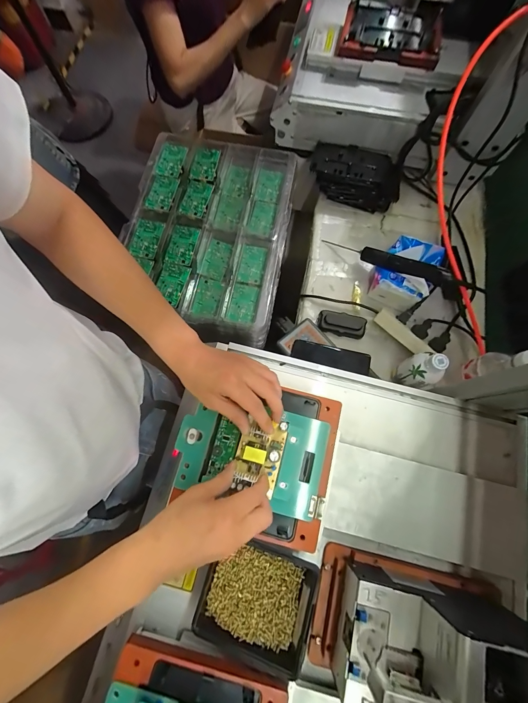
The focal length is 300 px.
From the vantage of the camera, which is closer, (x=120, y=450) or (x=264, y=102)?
(x=120, y=450)

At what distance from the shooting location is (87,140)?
1942 mm

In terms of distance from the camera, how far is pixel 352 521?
427 millimetres

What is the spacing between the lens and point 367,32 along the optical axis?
66.5 cm

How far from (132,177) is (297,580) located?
8.014ft

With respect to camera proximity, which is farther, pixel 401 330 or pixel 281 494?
pixel 401 330

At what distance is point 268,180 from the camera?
79.4 centimetres

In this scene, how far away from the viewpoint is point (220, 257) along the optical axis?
0.713 m

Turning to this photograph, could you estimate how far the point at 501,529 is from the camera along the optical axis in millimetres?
426

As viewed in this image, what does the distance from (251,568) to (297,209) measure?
1024 millimetres

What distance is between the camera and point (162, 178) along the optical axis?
74.4 centimetres

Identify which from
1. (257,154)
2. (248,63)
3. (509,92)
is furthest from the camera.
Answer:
(248,63)

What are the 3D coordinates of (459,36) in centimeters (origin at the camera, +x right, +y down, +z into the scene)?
(45.8, -74.0, 70.1)

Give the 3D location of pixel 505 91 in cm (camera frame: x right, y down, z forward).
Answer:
(45.8, -49.4, 56.7)

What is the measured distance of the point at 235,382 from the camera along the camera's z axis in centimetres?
36.3

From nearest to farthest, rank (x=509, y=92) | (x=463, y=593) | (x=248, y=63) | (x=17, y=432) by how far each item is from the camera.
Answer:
(x=17, y=432) < (x=463, y=593) < (x=509, y=92) < (x=248, y=63)

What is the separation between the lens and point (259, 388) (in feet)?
1.244

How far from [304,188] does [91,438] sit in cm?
90.7

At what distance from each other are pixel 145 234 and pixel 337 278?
0.462 meters

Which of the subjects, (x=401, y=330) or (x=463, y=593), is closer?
(x=463, y=593)

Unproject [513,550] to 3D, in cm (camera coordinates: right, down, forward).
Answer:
(34.9, 27.9, 41.9)

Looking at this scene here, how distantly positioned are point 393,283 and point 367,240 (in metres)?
0.175

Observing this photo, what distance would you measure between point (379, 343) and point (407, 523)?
36.0 centimetres
